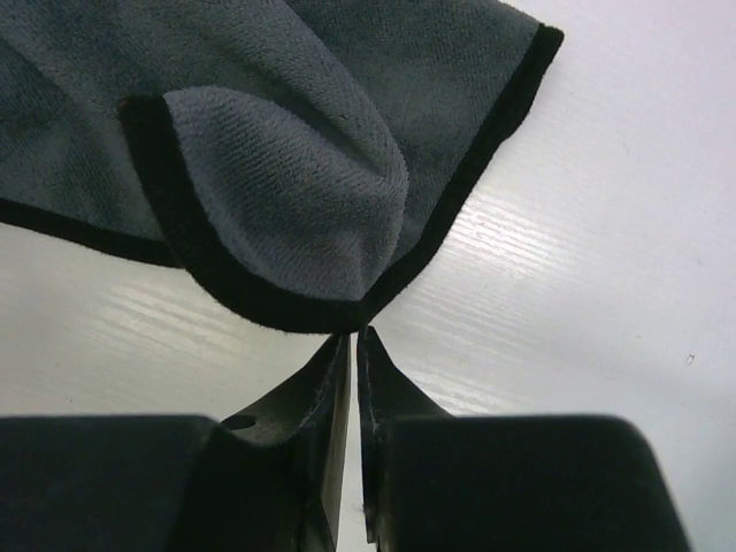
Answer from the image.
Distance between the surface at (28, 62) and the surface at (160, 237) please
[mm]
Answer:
76
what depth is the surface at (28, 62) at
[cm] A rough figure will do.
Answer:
16
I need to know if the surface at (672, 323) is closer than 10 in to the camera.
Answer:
yes
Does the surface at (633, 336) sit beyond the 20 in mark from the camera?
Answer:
no
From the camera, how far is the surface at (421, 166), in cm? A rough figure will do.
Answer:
18
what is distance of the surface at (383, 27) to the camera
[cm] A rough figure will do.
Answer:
17
